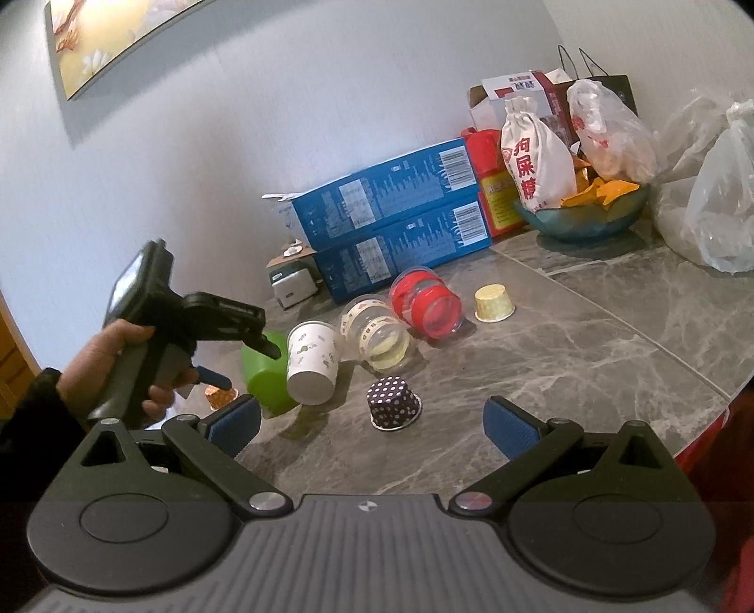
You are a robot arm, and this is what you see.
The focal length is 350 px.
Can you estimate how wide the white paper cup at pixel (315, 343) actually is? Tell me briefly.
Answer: Width-wise, the white paper cup at pixel (315, 343) comes in at 5.5 centimetres.
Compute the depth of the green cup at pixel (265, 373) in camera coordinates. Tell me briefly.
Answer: The camera is separated from the green cup at pixel (265, 373) by 37.6 centimetres.
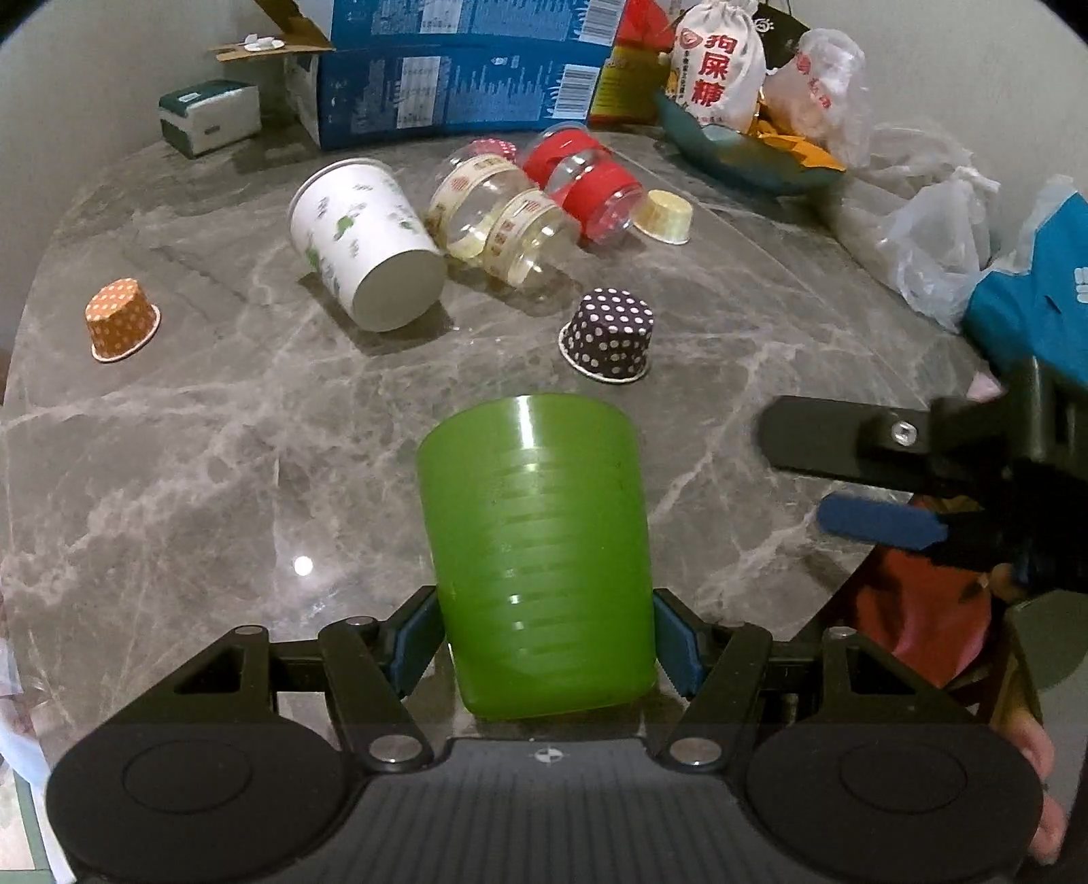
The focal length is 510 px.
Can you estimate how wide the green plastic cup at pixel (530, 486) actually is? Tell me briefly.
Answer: Width-wise, the green plastic cup at pixel (530, 486) comes in at 5.7 centimetres.
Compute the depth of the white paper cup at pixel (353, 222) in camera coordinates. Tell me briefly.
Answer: The camera is separated from the white paper cup at pixel (353, 222) by 20.1 centimetres.
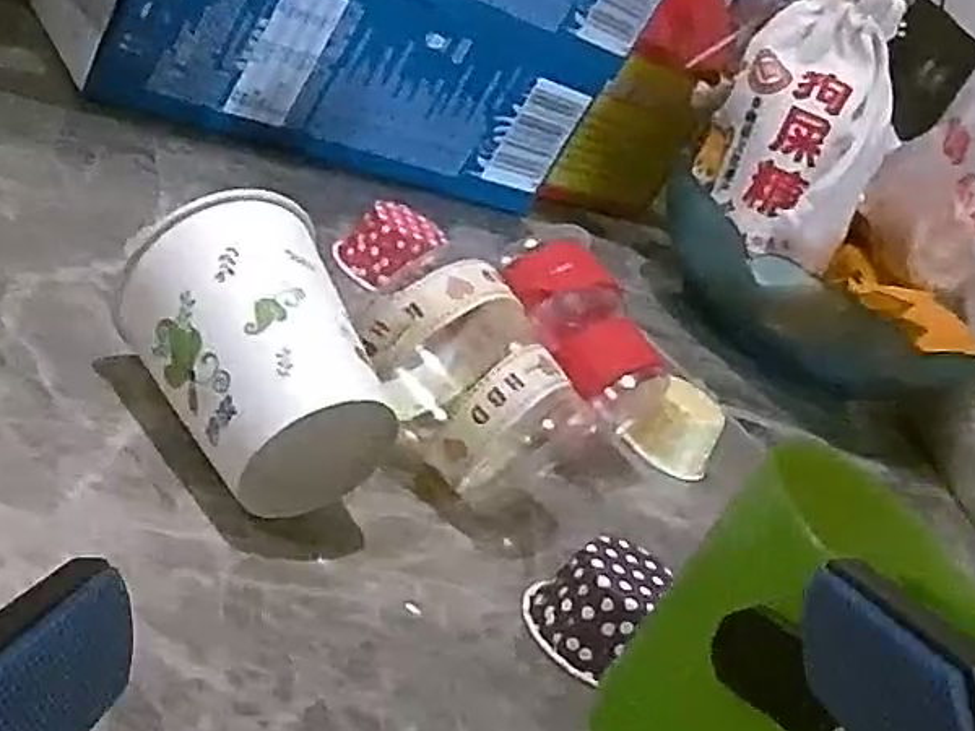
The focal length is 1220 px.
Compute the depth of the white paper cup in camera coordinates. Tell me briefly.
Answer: The camera is separated from the white paper cup by 33.6 centimetres.
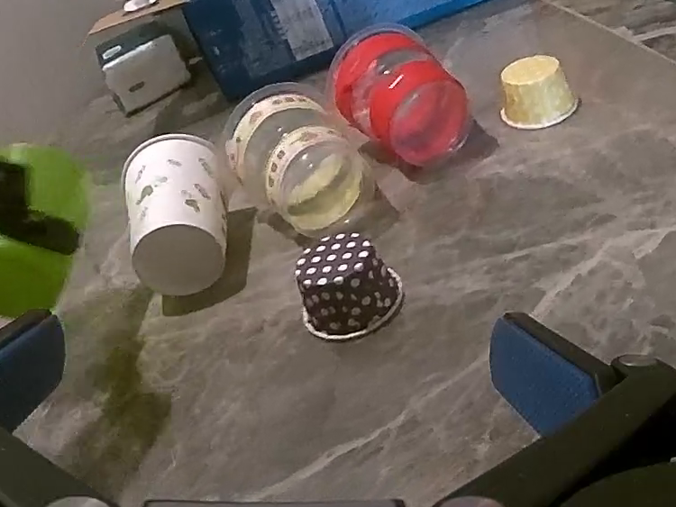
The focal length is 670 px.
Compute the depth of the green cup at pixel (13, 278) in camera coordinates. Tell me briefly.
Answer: The camera is separated from the green cup at pixel (13, 278) by 31.2 centimetres.
